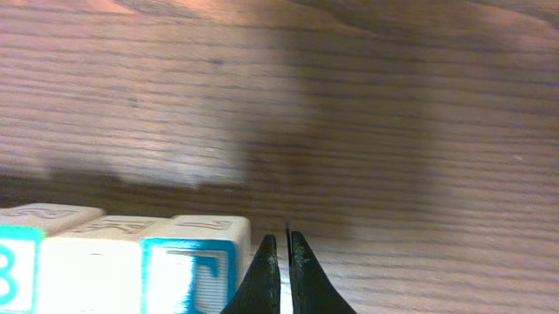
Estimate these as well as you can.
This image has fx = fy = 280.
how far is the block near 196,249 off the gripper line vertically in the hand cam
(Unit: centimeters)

up 1.0 centimetres

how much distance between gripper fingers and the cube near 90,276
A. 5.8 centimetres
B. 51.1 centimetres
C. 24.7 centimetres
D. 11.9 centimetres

A

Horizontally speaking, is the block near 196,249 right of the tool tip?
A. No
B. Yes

A

